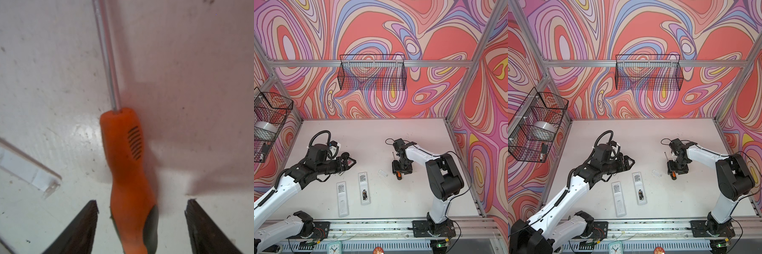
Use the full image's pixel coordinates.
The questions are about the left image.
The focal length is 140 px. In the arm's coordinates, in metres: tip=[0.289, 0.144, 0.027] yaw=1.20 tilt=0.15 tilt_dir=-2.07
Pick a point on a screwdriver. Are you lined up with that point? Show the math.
Screwdriver: at (122, 143)
Spot straight below the gripper: (140, 208)
Gap right in the picture ≈ -0.007 m
Gap up in the picture ≈ 0.051 m
Picture right, in the arm's axes = (cos(yaw), sin(yaw)) = (cos(1.20), sin(1.20)) = (0.362, 0.932)
Picture up, in the arm's axes = (-sin(yaw), cos(yaw)) = (-0.932, 0.362)
Move = gap right × picture right + gap up × picture up = -0.007 × (0.362, 0.932) + 0.051 × (-0.932, 0.362) = (-0.050, 0.012) m
Goal = tip + move = (0.289, 0.144) + (-0.050, 0.012) = (0.239, 0.156) m
Distance to move = √((-0.050)² + 0.012²) = 0.051 m
Lined up (within 0.02 m)? 0.051 ≥ 0.02, so no
